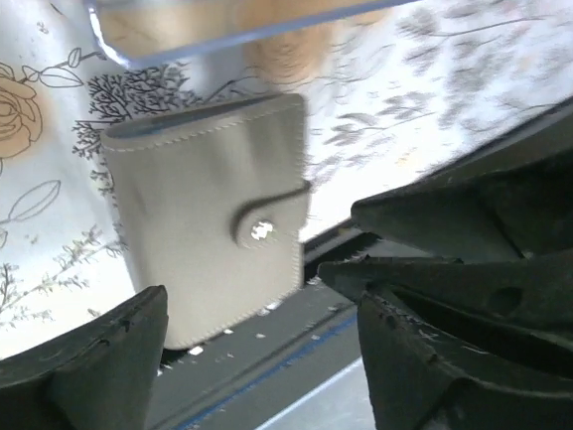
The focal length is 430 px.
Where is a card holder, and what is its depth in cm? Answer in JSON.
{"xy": [206, 163], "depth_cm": 15.7}
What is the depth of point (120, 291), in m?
0.185
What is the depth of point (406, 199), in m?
0.154
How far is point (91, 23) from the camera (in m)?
0.126
